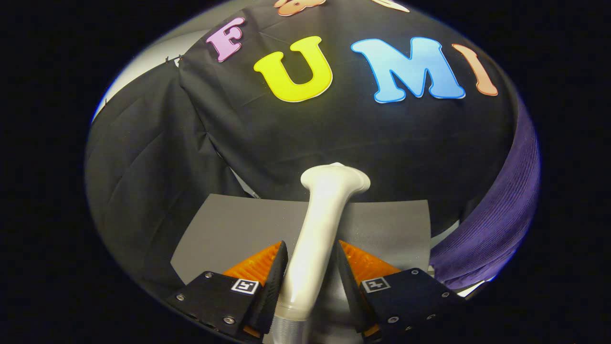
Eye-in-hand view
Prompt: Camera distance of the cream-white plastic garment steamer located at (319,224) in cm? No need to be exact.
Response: About 15 cm from the camera.

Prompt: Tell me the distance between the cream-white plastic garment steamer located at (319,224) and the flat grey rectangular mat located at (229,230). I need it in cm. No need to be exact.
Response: Estimated: 21 cm.

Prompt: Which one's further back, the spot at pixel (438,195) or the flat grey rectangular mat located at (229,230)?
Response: Farther: the spot at pixel (438,195)

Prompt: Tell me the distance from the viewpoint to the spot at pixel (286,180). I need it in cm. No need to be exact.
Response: 82 cm, roughly.

